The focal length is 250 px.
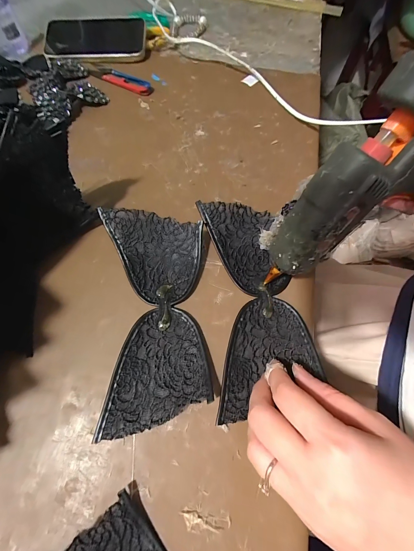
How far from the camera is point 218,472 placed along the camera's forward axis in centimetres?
19.5

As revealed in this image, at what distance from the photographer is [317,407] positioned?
153 millimetres

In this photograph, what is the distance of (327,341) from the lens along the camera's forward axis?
0.323 meters

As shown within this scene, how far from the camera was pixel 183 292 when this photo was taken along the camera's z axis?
248mm

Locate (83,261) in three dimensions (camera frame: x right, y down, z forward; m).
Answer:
(-0.130, -0.015, 0.264)

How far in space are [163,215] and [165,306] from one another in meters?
0.116

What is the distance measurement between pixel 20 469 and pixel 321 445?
8.78 inches

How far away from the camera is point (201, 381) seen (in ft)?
0.687

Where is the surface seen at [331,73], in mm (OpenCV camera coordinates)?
(655, -1061, 1321)

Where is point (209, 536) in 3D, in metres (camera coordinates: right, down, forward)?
(0.002, 0.187, 0.179)

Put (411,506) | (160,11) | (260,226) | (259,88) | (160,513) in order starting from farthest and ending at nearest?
(160,11) > (259,88) > (260,226) > (160,513) > (411,506)

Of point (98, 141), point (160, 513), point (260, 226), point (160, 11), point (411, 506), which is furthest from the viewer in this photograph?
point (160, 11)

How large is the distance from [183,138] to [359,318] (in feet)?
1.091

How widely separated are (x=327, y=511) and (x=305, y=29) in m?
0.641

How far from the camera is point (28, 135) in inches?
7.63

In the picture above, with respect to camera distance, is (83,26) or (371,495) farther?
(83,26)

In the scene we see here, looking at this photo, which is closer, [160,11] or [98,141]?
[98,141]

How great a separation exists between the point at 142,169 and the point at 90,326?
0.654 feet

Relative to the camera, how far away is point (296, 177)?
305 millimetres

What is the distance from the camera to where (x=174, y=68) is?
15.67 inches

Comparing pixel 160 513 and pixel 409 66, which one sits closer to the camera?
pixel 409 66

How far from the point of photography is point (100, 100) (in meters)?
0.355

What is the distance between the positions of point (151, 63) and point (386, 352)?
0.521 metres
